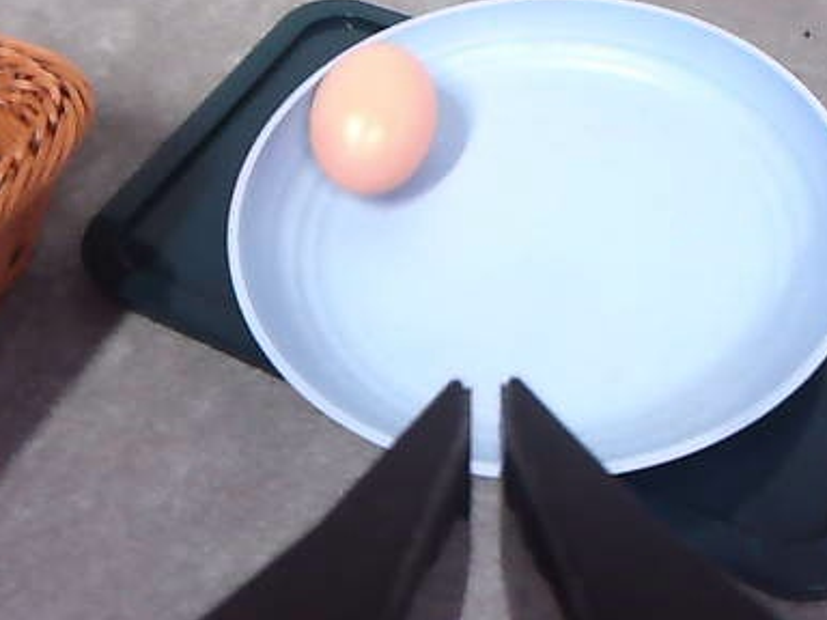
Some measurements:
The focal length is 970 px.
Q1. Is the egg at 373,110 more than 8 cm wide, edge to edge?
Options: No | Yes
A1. No

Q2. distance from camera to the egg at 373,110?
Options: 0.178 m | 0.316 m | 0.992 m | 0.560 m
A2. 0.316 m

